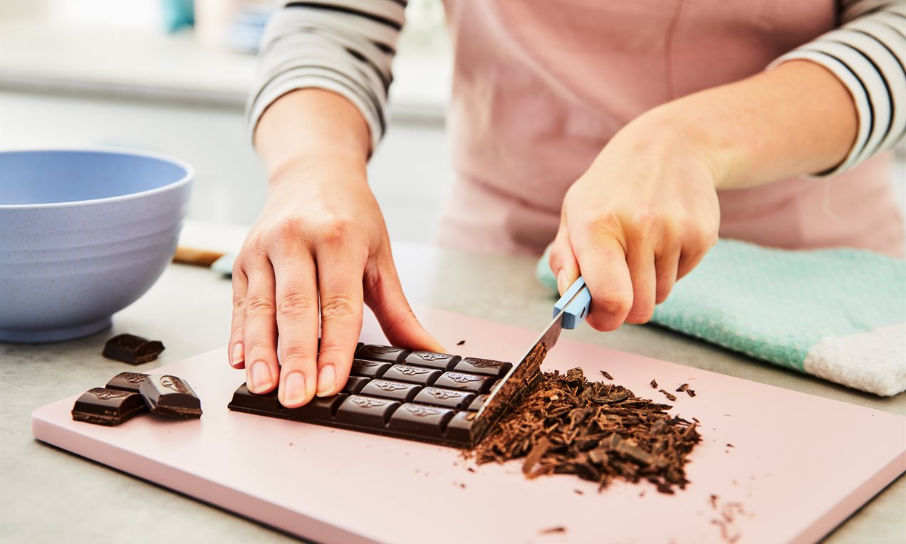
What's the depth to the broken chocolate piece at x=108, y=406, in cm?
63.8 centimeters
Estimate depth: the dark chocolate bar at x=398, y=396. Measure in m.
0.651 meters
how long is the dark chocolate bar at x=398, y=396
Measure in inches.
5.7 inches
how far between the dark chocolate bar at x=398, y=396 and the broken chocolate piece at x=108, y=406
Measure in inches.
5.8 inches
